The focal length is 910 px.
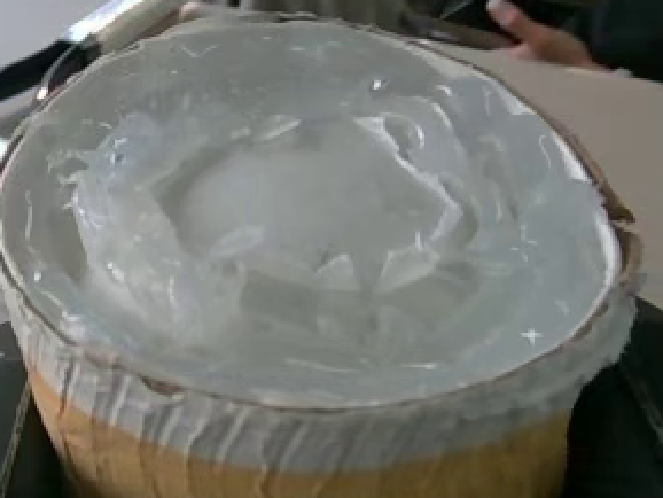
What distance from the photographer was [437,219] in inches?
3.03

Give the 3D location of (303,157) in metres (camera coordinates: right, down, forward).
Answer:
(-0.003, -0.008, 0.082)

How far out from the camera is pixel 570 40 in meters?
1.011

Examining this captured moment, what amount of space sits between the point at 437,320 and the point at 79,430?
2.8cm

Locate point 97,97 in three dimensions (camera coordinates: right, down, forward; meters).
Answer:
(-0.022, -0.014, 0.084)

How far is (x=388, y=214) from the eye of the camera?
77 millimetres

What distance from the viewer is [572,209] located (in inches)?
3.05

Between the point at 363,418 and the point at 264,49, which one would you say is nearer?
the point at 363,418

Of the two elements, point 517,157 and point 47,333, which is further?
point 517,157

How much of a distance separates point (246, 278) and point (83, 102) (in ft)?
0.090

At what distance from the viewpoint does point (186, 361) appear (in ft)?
0.200

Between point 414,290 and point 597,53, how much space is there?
3.379 feet

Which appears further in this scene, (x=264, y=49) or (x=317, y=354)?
(x=264, y=49)

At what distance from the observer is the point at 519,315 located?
69 millimetres

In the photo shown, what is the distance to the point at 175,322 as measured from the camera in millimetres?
63

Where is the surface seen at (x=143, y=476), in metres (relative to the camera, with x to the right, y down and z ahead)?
(-0.014, 0.016, 0.063)

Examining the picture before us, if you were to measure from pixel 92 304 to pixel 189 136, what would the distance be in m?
0.023

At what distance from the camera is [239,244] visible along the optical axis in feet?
0.235

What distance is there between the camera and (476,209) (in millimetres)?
78

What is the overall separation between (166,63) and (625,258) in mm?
46
